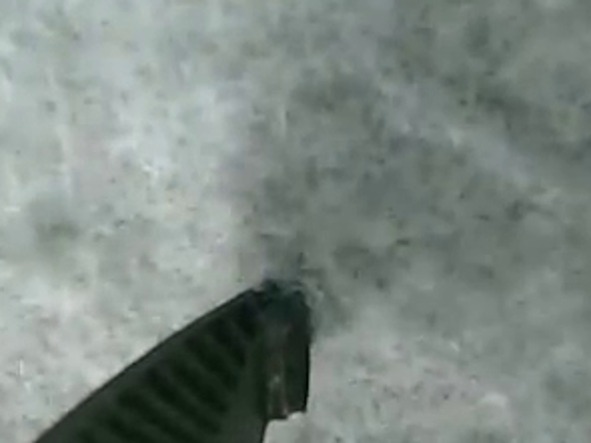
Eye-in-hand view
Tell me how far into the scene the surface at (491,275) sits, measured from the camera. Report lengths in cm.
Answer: 12 cm.
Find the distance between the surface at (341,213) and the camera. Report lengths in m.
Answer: 0.11 m.
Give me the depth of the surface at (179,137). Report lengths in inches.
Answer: 4 in.
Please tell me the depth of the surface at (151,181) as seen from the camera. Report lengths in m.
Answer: 0.11 m.
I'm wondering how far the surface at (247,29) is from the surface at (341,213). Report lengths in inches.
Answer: 1 in.
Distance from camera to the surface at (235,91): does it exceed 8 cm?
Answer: Yes.
